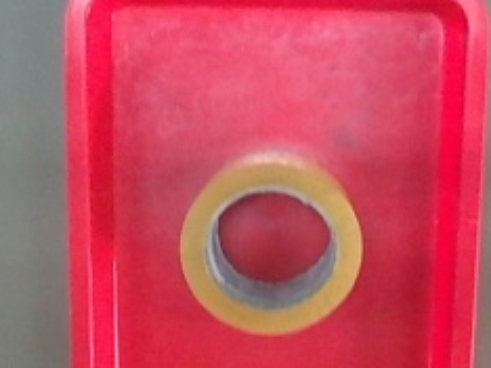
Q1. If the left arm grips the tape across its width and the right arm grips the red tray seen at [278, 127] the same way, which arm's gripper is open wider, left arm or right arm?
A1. Right arm.

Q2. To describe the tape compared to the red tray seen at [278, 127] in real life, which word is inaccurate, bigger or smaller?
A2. Bigger.

